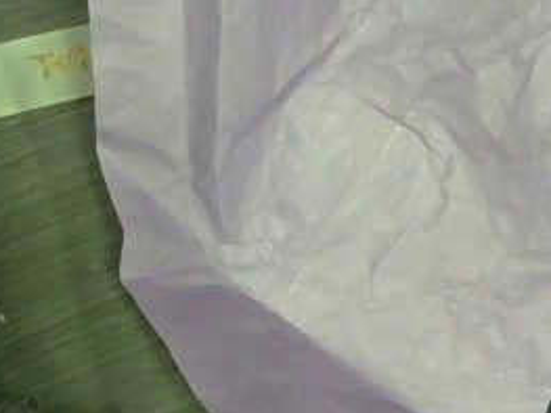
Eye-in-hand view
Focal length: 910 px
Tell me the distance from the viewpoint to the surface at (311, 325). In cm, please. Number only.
32.8
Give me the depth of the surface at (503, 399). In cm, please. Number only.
34.2
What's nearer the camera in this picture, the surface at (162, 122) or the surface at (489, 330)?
surface at (162, 122)
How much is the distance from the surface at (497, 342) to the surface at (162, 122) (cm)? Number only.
15.2
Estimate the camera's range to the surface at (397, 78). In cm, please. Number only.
32.8
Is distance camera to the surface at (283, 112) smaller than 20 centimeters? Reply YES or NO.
NO.
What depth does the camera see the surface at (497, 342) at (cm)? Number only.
34.2
